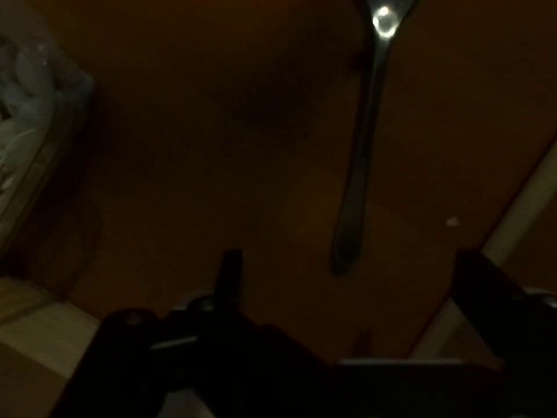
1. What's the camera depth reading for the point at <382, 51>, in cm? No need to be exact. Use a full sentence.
The distance between the lens and the point at <382, 51> is 20 centimeters.
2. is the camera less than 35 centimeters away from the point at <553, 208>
yes
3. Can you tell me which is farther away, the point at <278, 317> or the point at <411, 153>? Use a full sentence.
Between the point at <278, 317> and the point at <411, 153>, the more distant from the lens is the point at <278, 317>.
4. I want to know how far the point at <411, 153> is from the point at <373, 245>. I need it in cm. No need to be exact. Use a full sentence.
The actual distance between the point at <411, 153> and the point at <373, 245> is close to 5 centimeters.
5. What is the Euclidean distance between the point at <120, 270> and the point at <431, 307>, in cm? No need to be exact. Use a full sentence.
The distance from the point at <120, 270> to the point at <431, 307> is 17 centimeters.
